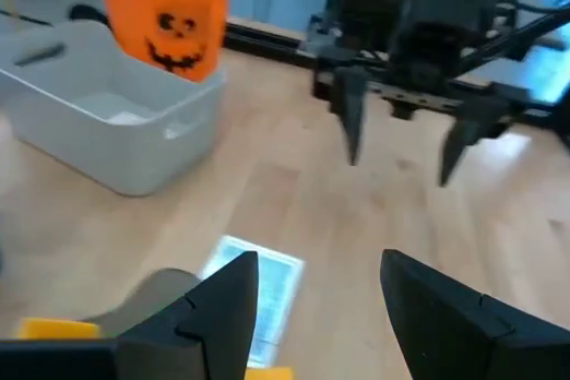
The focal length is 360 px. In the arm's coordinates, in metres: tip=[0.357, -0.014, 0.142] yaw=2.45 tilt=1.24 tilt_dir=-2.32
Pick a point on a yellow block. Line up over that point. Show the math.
Yellow block: at (265, 377)
Going straight down, the gripper lands: below the image
Offset right in the image: about -0.001 m
Offset up in the image: about 0.016 m
Image right, in the arm's axes = (cos(yaw), sin(yaw)) = (cos(2.45), sin(2.45)) = (-0.770, 0.638)
Image up, in the arm's axes = (-sin(yaw), cos(yaw)) = (-0.638, -0.770)
Move = offset right * image right + offset up * image up = -0.001 * (-0.770, 0.638) + 0.016 * (-0.638, -0.770) = (-0.009, -0.013) m
Target = tip + move = (0.357, -0.014) + (-0.009, -0.013) = (0.348, -0.027) m
Length of the move = sqrt((-0.009)^2 + (-0.013)^2) = 0.016 m
Lined up already (within 0.02 m)? 0.016 < 0.02, so yes
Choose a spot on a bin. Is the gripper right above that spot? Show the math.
Bin: at (81, 86)
Going straight down, the gripper lands: below the image
Offset right in the image: about -0.239 m
Offset up in the image: about 0.337 m
Image right, in the arm's axes = (cos(yaw), sin(yaw)) = (cos(2.45), sin(2.45)) = (-0.770, 0.638)
Image up, in the arm's axes = (-sin(yaw), cos(yaw)) = (-0.638, -0.770)
Move = offset right * image right + offset up * image up = -0.239 * (-0.770, 0.638) + 0.337 * (-0.638, -0.770) = (-0.031, -0.412) m
Target = tip + move = (0.357, -0.014) + (-0.031, -0.412) = (0.326, -0.426) m
Length of the move = sqrt((-0.031)^2 + (-0.412)^2) = 0.413 m
Lined up (within 0.02 m)? 0.413 >= 0.02, so no
